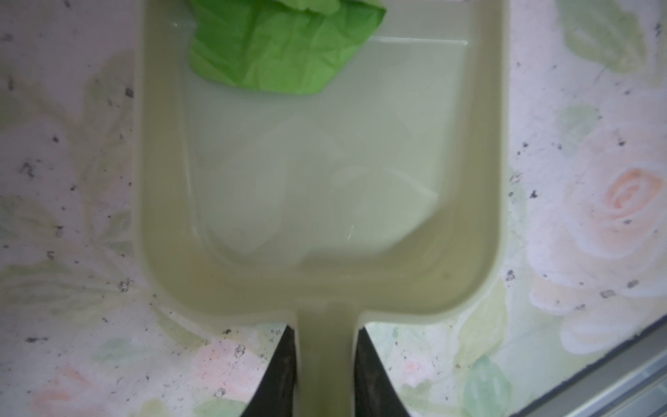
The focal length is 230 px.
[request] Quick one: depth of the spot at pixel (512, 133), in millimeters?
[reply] Around 109 mm.
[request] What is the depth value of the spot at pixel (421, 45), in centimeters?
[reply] Around 9.9 cm.
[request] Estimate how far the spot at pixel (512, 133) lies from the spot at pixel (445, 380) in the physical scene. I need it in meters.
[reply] Around 0.128 m.
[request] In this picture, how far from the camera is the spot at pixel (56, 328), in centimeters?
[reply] Around 11.0 cm.
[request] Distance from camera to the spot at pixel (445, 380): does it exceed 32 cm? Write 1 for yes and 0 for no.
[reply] 0
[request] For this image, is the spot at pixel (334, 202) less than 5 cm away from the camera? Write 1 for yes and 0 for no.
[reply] 0
